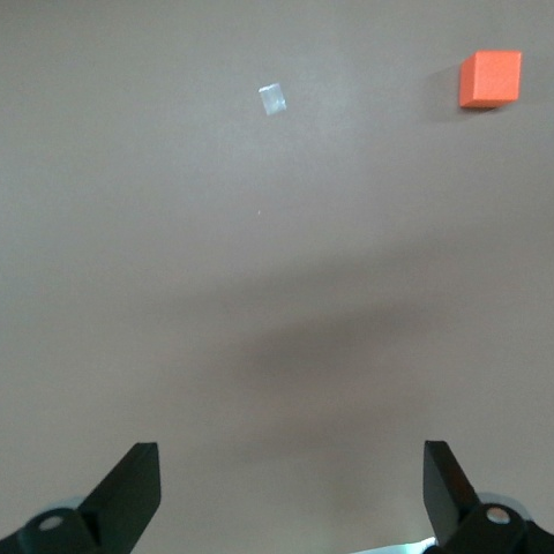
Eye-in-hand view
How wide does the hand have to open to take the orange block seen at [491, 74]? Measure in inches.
around 2.4 in
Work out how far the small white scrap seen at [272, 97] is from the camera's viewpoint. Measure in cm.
around 51.3 cm
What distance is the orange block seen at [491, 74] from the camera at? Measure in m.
around 0.477 m
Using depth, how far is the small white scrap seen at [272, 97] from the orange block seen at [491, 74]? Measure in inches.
around 9.5 in
